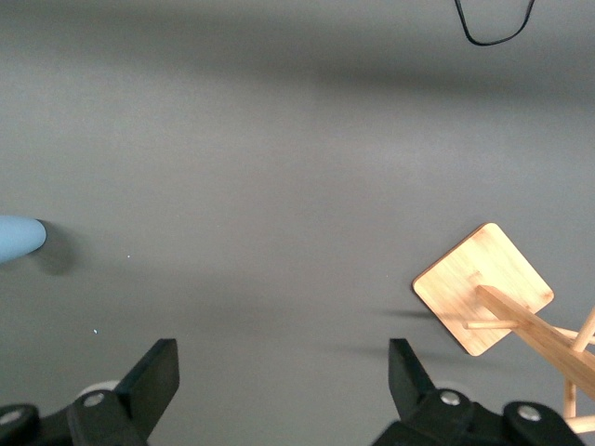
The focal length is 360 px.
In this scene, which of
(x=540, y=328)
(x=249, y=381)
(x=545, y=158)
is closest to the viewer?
(x=540, y=328)

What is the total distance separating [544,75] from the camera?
0.526 m

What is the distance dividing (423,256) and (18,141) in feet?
2.268

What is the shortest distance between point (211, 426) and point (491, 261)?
0.544 meters

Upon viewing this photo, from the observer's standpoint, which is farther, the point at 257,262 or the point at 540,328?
the point at 257,262

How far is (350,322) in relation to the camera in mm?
587

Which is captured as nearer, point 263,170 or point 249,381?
point 263,170

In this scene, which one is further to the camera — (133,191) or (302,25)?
(133,191)

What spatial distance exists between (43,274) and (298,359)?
464 millimetres

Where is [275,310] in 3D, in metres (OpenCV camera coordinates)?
(-0.040, 0.143, 0.594)

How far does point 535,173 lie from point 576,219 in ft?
0.318

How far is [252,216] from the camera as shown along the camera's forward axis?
1.901 feet

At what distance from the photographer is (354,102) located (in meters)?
0.549

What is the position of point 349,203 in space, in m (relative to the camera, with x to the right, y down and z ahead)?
(0.077, -0.034, 0.566)

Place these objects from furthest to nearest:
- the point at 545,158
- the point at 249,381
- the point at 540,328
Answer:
1. the point at 249,381
2. the point at 545,158
3. the point at 540,328

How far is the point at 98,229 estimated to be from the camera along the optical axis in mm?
601

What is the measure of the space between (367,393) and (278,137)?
0.446 m

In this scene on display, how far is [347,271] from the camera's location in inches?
22.77

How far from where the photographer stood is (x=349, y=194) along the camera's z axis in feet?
1.853

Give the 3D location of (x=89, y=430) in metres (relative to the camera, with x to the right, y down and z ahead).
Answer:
(-0.052, 0.051, 0.089)

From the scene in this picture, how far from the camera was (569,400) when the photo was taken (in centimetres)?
35.4

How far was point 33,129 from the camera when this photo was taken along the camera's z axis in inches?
23.19

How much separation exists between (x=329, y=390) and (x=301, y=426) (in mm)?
84
